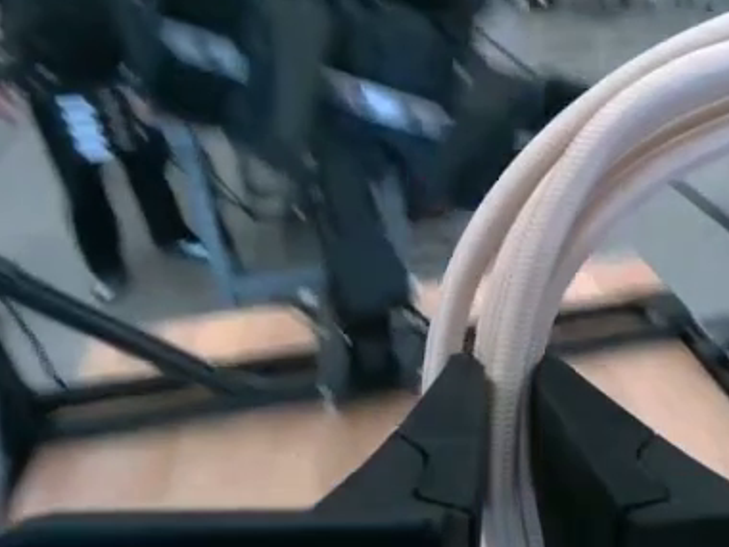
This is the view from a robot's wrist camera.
depth from camera for the coil seen at column 503, row 386
(in millimeters)
97
which is deeper pixel column 691, row 200 or pixel column 658, row 321
pixel column 691, row 200
Q: distance between pixel column 45, row 0 and the coil seen at column 503, row 386? (in millimeters)
2091
Depth check: is pixel column 547, row 467 in front of pixel column 346, row 47 from the camera's point of view?
yes
Please report the distance between the lens and pixel column 269, row 286. (in millimeters)
2196
Say which is nearer to the lens: pixel column 344, row 417 or pixel column 45, row 0.
pixel column 344, row 417
